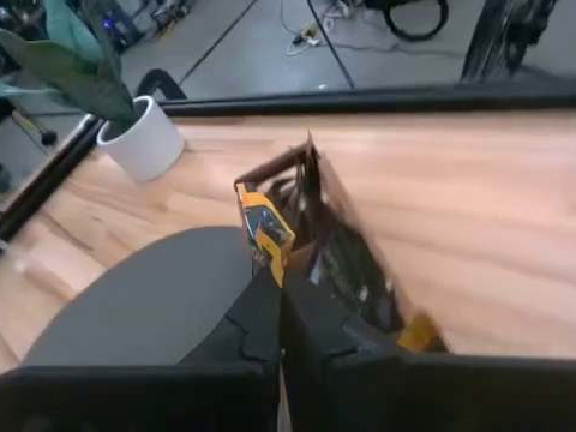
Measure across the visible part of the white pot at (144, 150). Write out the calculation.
Actual span ≈ 8.8 cm
Edge pixels: (118, 163), (168, 119)
Span in the image = √((168 - 118)² + (163 - 119)²) = 67 px
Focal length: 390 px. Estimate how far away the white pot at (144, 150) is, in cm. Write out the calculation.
Distance from the camera = focal length · actual span / span in the image = 390 · 8.8 / 67 = 51.2 cm
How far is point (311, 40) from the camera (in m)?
2.424
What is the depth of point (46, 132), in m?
1.300
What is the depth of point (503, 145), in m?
0.283
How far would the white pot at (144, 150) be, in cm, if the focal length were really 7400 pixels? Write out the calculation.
Distance from the camera = focal length · actual span / span in the image = 7400 · 8.8 / 67 = 971.9 cm
